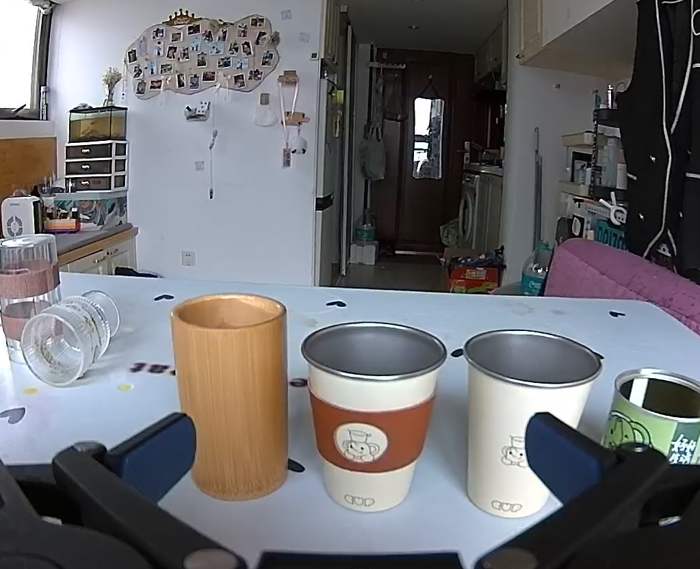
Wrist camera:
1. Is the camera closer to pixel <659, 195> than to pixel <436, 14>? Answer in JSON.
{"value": true}
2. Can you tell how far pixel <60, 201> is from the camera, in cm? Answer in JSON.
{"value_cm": 234}
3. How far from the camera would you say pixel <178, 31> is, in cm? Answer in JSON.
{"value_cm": 241}
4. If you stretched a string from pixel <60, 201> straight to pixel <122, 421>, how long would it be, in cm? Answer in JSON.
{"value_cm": 244}
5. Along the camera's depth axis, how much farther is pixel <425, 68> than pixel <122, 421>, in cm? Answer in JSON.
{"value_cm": 383}
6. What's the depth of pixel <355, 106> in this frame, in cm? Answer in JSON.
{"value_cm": 404}
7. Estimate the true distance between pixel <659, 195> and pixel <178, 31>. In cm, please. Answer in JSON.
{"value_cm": 248}
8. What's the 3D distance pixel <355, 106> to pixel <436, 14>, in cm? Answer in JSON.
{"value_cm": 120}
